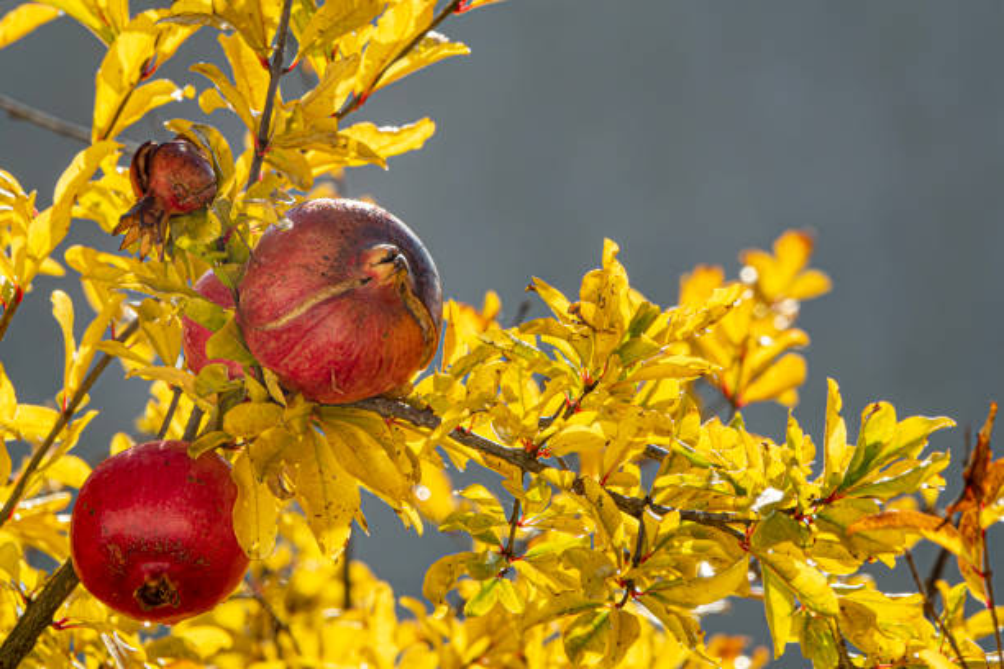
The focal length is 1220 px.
Prompt: Give the depth of the branch at x=537, y=466 relative to the camera. Give it in mm. Tell me briefly.
Response: 502 mm, roughly.

Prompt: What's the depth to the spot at x=309, y=330 in mm? Answer in a sentence.
Response: It's roughly 467 mm from the lens.

Prompt: Along the viewing direction, how far away is the pomegranate at x=342, y=302 in mm? Tell me briefly.
Response: 466 mm from the camera.

Prompt: Give the depth of the spot at x=369, y=230 relative to the camera. Give it in mm. Answer in a sentence.
Response: It's roughly 480 mm from the lens.

Prompt: Give the depth of the spot at x=514, y=354 relative to the camera. Give it in mm. Tell me briefly.
Response: About 525 mm from the camera.

Prompt: Camera distance of the spot at x=307, y=235 in mm? Answer in a sentence.
Response: It's roughly 473 mm from the lens.

